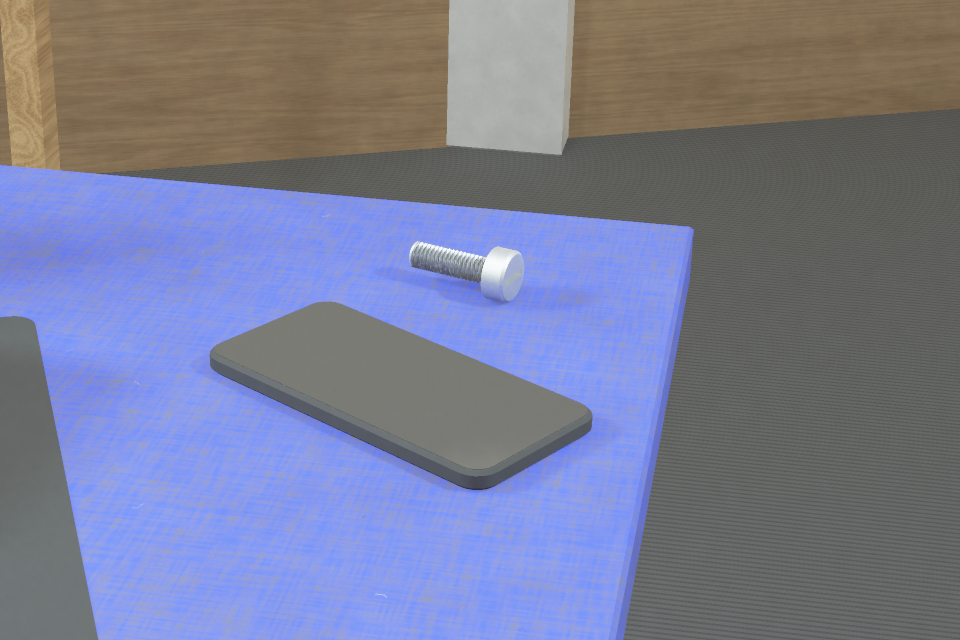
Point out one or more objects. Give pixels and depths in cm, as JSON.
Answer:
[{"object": "bolt", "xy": [488, 272], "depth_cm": 82.2}]

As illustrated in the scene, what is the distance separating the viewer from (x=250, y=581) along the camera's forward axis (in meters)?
0.634

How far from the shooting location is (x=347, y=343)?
77.6cm

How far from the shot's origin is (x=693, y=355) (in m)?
2.774

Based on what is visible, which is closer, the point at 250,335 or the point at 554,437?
the point at 554,437

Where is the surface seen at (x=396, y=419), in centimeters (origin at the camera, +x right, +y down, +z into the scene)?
(-3.1, 3.7, 72.0)

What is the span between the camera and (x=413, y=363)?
76.1 centimetres

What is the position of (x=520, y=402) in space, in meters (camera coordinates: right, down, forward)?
(0.015, 0.031, 0.734)

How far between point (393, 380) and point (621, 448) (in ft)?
0.304

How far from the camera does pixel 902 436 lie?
8.440ft

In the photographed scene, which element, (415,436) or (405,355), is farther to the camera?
(405,355)

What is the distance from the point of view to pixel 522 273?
2.747ft

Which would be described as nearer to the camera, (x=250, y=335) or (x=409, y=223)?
(x=250, y=335)

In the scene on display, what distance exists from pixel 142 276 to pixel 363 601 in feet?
0.890

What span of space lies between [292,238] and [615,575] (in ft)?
1.000

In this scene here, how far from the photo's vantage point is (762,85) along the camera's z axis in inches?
143.26

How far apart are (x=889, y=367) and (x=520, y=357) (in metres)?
2.048

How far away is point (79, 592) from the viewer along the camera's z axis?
2.052 feet
